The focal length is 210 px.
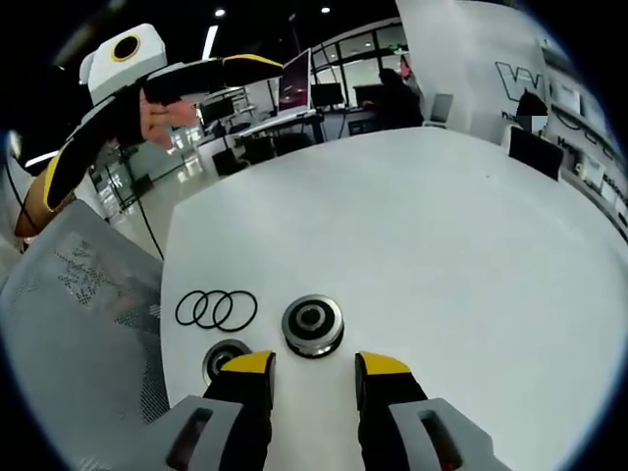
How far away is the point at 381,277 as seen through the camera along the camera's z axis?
6.83 inches

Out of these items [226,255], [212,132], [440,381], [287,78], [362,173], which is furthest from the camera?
[212,132]

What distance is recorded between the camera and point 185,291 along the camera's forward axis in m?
0.199

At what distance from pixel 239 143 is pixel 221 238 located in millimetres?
4123

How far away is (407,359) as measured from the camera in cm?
11.5

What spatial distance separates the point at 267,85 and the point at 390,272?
239.95 inches

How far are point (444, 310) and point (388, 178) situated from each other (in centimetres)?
26.1

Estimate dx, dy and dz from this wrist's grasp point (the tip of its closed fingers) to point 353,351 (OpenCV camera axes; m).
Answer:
(0.022, 0.006, 0.003)

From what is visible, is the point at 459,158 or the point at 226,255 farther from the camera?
the point at 459,158

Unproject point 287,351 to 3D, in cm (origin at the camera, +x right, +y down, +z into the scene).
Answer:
(-2.0, 7.2, 13.6)

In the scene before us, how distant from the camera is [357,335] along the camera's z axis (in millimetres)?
137

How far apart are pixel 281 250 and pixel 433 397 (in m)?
0.197

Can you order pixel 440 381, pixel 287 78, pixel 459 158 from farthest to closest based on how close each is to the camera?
pixel 287 78
pixel 459 158
pixel 440 381

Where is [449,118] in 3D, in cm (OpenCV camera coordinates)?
(127.9, -127.4, 135.6)

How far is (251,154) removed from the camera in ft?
11.018

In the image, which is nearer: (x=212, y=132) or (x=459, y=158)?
(x=459, y=158)

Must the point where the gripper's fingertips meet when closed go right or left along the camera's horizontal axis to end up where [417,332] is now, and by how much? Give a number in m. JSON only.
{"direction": "right", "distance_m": 0.069}

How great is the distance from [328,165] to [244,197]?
0.191 metres

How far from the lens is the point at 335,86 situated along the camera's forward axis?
2090mm

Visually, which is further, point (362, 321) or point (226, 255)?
point (226, 255)

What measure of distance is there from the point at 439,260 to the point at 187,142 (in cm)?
570.3

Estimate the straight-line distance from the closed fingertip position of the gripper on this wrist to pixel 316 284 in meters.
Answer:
0.064

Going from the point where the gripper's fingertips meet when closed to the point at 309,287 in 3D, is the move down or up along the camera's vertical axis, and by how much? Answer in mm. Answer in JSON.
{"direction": "up", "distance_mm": 31}

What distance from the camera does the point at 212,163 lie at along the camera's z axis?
3.198 m

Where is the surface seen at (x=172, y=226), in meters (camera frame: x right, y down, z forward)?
(-0.295, -0.053, 0.352)

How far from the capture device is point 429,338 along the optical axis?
0.122 metres

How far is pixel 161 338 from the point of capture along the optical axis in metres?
0.154
